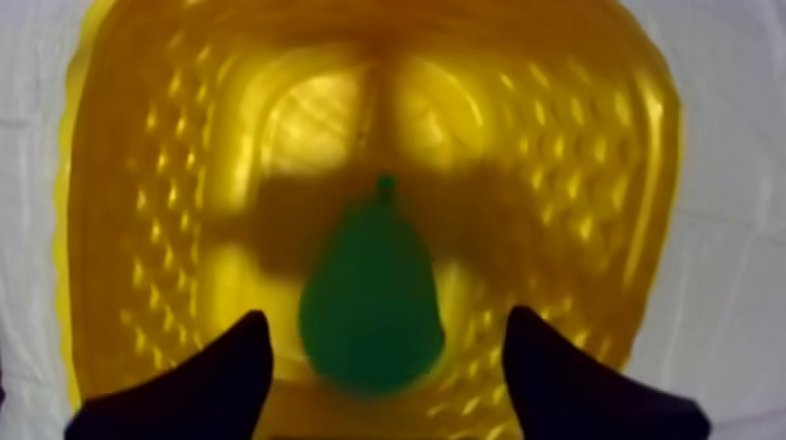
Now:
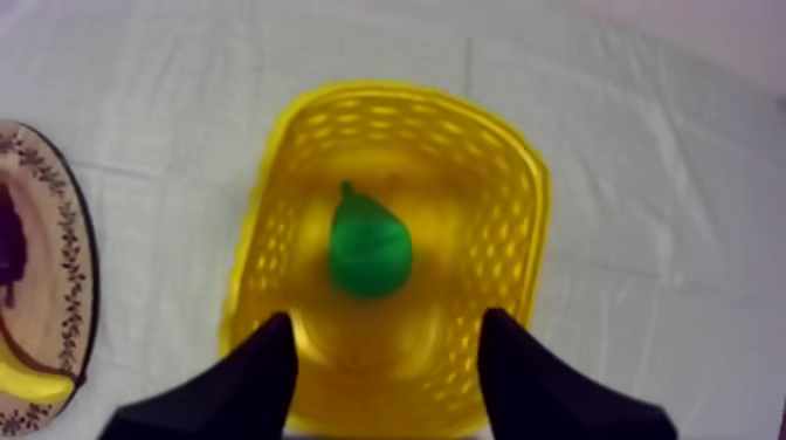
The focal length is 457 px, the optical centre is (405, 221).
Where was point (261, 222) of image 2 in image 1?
[102, 233]
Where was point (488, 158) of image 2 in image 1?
[559, 57]
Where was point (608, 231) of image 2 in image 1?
[706, 165]
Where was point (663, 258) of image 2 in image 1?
[764, 205]
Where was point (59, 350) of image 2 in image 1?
out of view
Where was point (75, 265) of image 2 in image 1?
out of view
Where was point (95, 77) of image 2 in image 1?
out of view
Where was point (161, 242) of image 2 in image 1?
[42, 212]
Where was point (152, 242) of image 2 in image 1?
[31, 214]
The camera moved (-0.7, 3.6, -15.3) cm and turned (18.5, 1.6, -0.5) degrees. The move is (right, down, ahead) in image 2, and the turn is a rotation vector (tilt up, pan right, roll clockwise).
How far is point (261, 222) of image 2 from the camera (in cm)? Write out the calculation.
In image 1: (102, 233)
Lens distortion: too large to triangulate
Depth: about 25.3 cm
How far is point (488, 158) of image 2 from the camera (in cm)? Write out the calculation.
In image 1: (559, 57)
Lens distortion: too large to triangulate
Depth: about 31.1 cm
